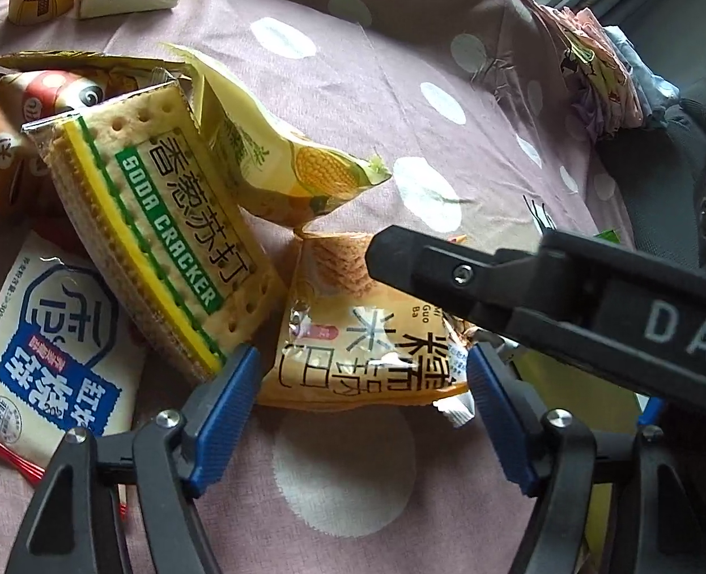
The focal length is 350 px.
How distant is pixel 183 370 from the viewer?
0.105 meters

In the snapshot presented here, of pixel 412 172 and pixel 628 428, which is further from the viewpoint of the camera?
pixel 412 172

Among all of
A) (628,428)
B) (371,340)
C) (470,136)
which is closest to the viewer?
(371,340)

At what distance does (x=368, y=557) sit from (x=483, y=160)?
0.355 meters

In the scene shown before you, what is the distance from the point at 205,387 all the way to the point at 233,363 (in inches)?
0.53

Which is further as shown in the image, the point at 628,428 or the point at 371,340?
the point at 628,428

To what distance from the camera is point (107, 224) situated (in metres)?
0.082

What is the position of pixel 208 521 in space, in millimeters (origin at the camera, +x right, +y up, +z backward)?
(-52, -84, -95)

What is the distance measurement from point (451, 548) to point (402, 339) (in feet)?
0.379

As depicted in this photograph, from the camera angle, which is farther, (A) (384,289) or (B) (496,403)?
(A) (384,289)

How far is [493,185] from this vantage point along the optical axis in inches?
12.46

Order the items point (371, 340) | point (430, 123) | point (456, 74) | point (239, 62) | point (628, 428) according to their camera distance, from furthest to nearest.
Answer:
point (456, 74), point (430, 123), point (239, 62), point (628, 428), point (371, 340)

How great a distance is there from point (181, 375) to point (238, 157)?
0.272ft

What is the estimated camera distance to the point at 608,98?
0.557 metres

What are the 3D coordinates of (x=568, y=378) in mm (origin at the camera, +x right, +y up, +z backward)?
(132, -60, -182)

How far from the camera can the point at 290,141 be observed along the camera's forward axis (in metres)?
0.103

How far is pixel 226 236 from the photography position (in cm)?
11.8

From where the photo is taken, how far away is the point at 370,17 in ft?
1.214

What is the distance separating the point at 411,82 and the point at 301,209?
0.295m

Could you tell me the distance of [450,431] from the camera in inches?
6.42

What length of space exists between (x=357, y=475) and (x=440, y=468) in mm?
46

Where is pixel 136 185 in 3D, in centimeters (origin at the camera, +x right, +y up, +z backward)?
(-6.7, 3.0, -8.9)

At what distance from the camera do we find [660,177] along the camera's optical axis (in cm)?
58.7
